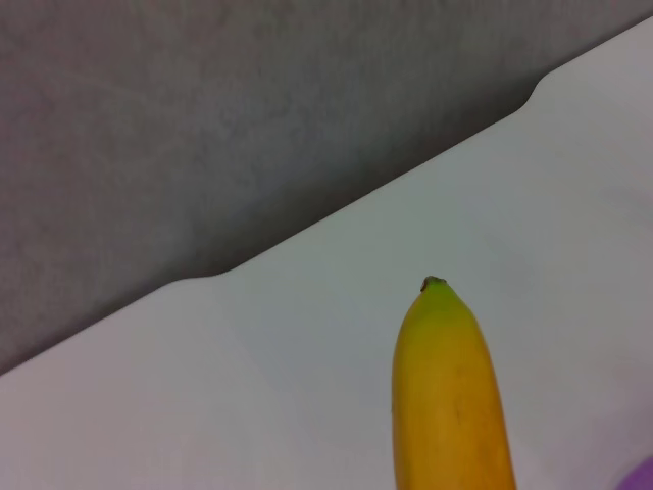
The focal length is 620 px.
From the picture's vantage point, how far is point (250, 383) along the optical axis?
456 mm

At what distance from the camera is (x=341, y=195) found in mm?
568

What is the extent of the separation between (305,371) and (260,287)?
9.7cm

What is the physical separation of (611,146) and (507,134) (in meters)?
0.086

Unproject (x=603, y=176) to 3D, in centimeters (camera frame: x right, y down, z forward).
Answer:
(22.2, -5.6, 49.2)

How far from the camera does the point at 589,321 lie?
16.24 inches

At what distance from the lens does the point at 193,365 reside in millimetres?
482

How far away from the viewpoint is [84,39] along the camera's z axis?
0.404 metres

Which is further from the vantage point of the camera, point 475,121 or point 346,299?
point 475,121

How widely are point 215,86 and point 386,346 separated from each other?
225mm

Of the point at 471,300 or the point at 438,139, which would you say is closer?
the point at 471,300

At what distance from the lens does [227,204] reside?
522mm

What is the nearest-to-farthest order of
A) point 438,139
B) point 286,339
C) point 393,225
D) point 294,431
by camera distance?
point 294,431 < point 286,339 < point 393,225 < point 438,139

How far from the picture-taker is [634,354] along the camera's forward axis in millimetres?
389

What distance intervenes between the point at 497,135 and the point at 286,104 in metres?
0.200

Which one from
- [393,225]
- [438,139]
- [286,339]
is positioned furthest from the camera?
[438,139]

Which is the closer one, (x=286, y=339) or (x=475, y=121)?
(x=286, y=339)

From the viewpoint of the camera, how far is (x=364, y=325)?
46.1 centimetres

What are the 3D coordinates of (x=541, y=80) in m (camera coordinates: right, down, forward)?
(0.211, -0.160, 0.596)

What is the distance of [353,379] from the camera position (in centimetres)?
43.4

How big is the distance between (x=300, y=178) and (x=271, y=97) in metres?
0.083

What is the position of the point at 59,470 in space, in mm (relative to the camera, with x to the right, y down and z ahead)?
(-188, 161, 453)

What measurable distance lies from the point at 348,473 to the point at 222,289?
0.658ft
